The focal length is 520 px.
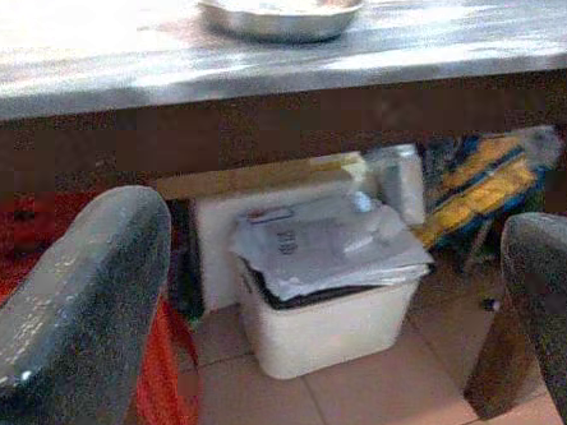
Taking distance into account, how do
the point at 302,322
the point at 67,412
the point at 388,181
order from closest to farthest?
1. the point at 67,412
2. the point at 302,322
3. the point at 388,181

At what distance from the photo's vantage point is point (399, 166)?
104.0cm

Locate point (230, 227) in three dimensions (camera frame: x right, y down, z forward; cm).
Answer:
(-10.3, 3.0, 103.0)

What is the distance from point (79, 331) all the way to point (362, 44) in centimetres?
41.7

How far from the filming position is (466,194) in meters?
0.985

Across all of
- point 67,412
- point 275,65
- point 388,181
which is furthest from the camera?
point 388,181

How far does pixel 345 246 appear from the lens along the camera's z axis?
3.058ft

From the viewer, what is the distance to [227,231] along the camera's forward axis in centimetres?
103.4

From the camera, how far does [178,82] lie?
0.351 metres

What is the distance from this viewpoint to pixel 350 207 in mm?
1025

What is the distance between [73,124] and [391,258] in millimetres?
680

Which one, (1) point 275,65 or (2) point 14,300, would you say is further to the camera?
(1) point 275,65

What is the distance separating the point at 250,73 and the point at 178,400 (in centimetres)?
53.7

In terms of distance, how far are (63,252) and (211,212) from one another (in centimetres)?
92.5

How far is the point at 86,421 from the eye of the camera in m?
0.069

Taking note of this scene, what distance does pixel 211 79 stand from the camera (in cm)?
35.7

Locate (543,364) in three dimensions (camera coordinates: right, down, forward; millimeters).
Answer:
(45, 26, 87)

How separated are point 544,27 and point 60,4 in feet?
1.644

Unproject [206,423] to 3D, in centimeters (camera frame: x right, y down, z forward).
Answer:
(-13.8, 38.1, 94.8)

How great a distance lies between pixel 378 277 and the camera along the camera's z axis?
0.913 m

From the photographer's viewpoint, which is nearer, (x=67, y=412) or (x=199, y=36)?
(x=67, y=412)

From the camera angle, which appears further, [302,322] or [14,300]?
[302,322]

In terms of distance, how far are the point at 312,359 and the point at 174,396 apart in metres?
0.350
